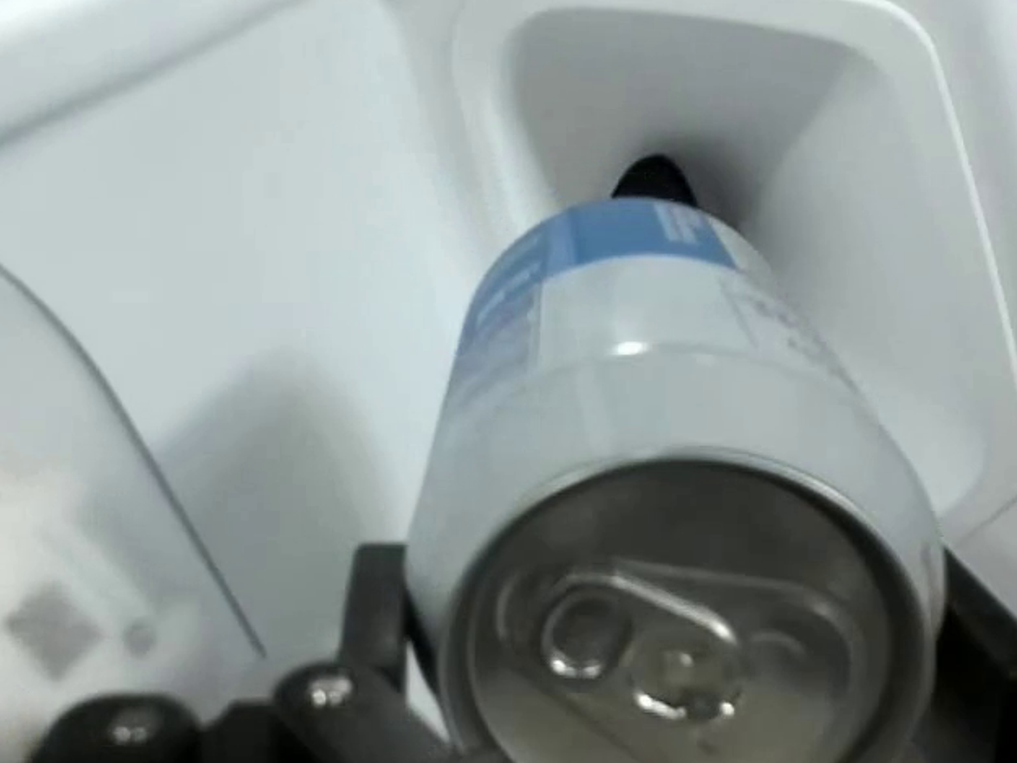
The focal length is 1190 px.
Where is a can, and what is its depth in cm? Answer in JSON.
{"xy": [680, 550], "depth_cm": 14.3}
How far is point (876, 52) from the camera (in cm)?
30.0
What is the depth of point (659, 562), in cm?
14.3
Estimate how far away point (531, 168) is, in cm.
35.0
